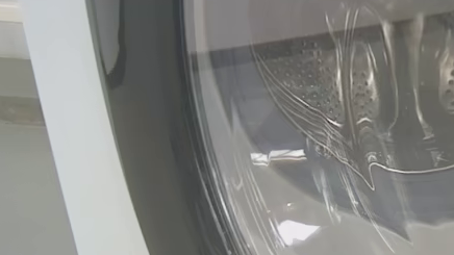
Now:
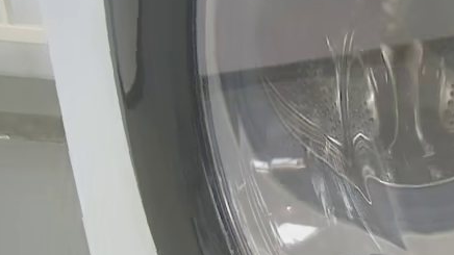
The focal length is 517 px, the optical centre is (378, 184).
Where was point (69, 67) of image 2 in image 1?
[45, 46]
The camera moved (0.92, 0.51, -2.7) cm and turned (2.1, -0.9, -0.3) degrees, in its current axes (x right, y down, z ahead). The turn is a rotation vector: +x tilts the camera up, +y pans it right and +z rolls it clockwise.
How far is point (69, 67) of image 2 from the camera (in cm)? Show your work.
In image 1: (45, 46)
Lens distortion: too large to triangulate
Estimated depth ≈ 40.2 cm
